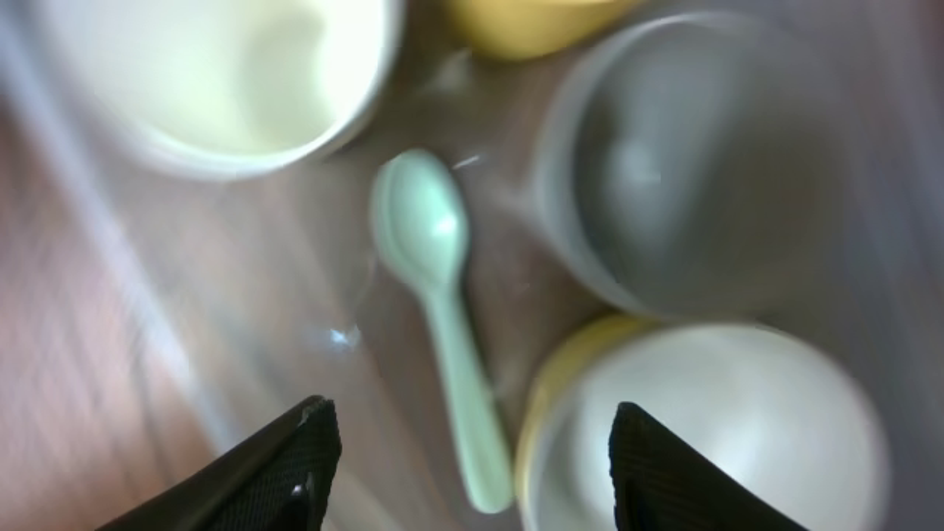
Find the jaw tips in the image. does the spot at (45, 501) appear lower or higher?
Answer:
lower
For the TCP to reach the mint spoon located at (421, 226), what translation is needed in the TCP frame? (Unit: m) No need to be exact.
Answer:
0.02 metres left, 0.00 metres up and 0.12 metres forward
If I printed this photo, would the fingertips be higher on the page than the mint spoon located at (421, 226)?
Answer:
no
